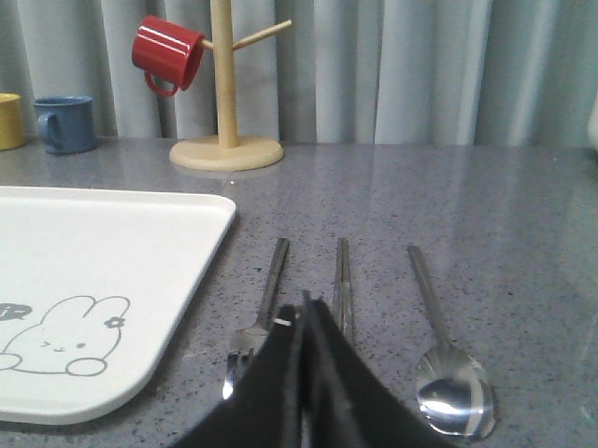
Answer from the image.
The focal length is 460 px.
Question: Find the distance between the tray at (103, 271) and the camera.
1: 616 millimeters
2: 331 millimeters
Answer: 2

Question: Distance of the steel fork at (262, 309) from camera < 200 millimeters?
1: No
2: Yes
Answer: 1

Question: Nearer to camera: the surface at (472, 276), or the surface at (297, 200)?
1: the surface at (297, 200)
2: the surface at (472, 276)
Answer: 2

